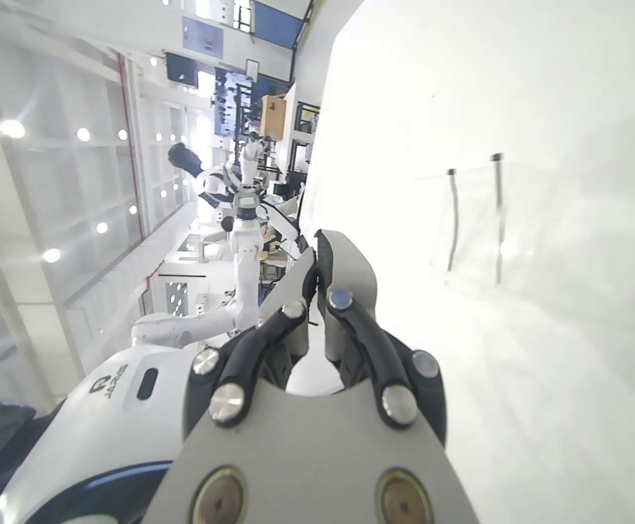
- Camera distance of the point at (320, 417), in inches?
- Around 2 in.
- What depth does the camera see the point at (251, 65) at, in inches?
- Close to 171 in.
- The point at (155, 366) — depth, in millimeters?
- Depth: 470 mm.
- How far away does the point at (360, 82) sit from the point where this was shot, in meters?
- I'd say 0.45 m.
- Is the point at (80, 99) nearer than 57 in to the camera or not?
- no
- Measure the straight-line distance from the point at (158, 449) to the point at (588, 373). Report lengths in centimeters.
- ~54 cm
